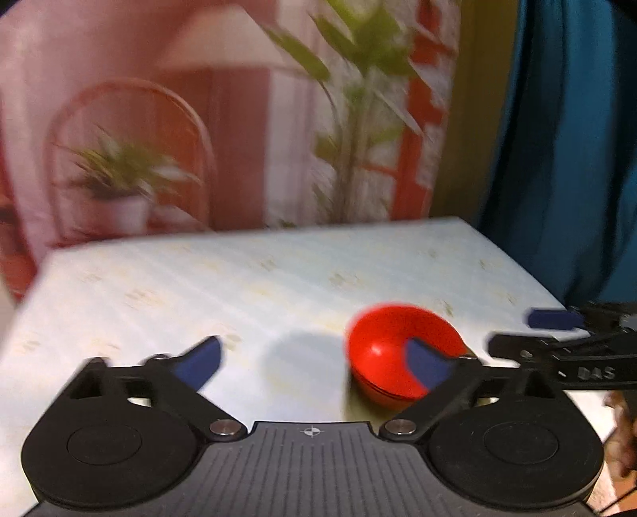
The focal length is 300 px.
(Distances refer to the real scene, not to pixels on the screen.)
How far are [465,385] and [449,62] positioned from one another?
700 mm

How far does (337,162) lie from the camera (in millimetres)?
598

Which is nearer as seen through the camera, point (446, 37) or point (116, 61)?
point (116, 61)

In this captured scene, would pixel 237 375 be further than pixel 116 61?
No

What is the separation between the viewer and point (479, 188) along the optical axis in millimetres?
779

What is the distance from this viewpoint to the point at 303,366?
317mm

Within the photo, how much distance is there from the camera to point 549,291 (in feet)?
1.60

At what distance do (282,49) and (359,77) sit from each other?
162 millimetres

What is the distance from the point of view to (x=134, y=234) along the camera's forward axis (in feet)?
1.87

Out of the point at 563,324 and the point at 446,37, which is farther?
the point at 446,37

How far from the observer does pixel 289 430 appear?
0.06 m

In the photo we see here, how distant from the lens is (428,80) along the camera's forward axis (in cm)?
51.7

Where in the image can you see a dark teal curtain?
(565, 159)

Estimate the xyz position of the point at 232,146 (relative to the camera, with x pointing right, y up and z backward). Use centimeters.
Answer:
(-15.4, 23.7, -52.9)

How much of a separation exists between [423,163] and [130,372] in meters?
0.70

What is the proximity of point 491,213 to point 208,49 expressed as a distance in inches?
31.60

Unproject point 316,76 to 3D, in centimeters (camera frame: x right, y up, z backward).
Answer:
(0.8, 36.6, -48.2)

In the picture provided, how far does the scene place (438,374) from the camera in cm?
10.1
